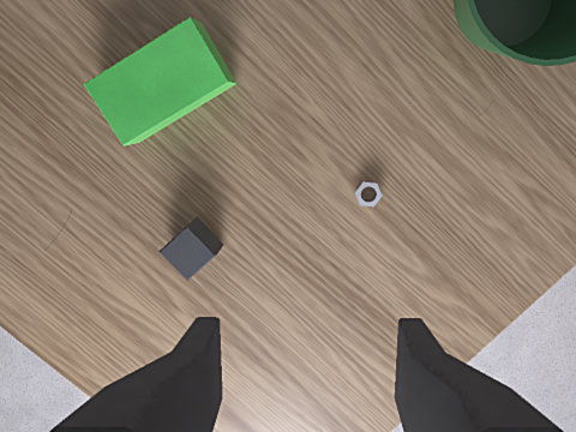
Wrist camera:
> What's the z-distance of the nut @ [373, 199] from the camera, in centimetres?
It's roughly 35.0 centimetres from the lens.
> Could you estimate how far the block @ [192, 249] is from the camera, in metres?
I'd estimate 0.345 metres.
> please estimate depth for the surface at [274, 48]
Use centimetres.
Approximately 34.1 centimetres.
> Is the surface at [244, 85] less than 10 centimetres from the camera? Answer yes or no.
no
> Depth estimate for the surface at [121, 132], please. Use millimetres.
330 millimetres or so.
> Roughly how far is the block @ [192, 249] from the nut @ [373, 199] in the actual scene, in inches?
The distance is about 4.9 inches.
